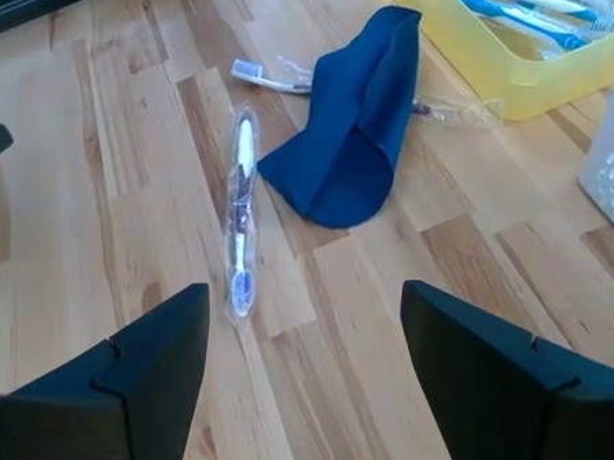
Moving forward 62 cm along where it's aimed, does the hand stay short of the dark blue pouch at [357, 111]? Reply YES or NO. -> NO
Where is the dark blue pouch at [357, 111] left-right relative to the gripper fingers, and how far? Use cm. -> 5.7 cm to the right
